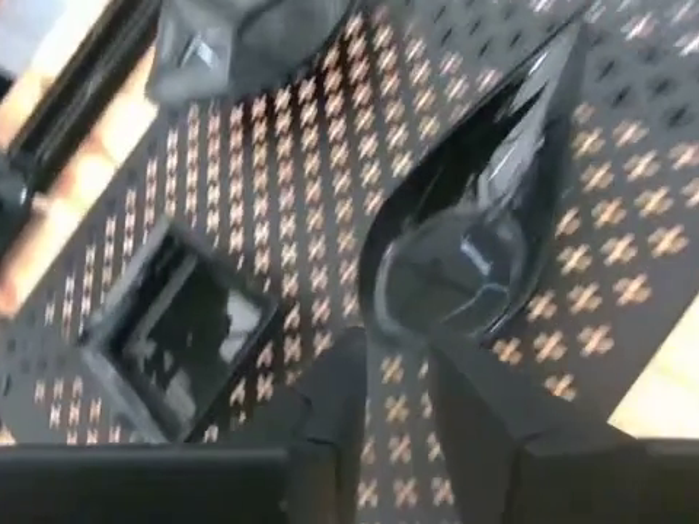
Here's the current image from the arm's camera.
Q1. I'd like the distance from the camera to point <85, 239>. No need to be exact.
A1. 218 mm

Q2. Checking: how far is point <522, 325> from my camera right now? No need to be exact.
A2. 131 mm

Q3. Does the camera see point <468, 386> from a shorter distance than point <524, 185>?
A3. yes

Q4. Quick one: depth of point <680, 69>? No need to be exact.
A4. 132 mm

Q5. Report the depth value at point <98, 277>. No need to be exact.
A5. 207 mm

